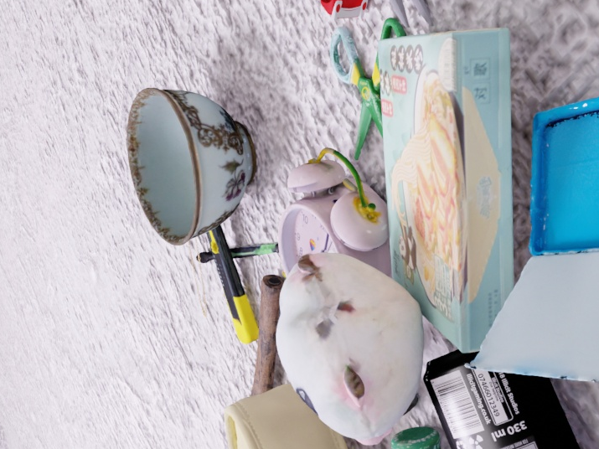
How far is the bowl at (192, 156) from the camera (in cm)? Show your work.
Edges: (182, 90), (182, 245)
True size across the view ≈ 16.0 cm
Size in the image = 245 − 90 = 155 px
Focal length ≈ 770 px
Distance = focal length × true size / size in the image = 770 × 16.0 / 155 = 79.5 cm
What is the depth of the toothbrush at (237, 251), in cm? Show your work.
Edges: (197, 258), (278, 247)
True size across the view ≈ 9.2 cm
Size in the image = √((278 − 197)² + (258 − 247)²) = 82 px
Distance = focal length × true size / size in the image = 770 × 9.2 / 82 = 86.4 cm
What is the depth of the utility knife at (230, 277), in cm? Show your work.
Edges: (214, 228), (251, 342)
True size across the view ≈ 13.4 cm
Size in the image = √((251 − 214)² + (342 − 228)²) = 120 px
Distance = focal length × true size / size in the image = 770 × 13.4 / 120 = 86.0 cm
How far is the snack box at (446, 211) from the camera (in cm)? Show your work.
Edges: (456, 31), (462, 352)
True size across the view ≈ 21.6 cm
Size in the image = √((462 − 456)² + (352 − 31)²) = 321 px
Distance = focal length × true size / size in the image = 770 × 21.6 / 321 = 51.8 cm
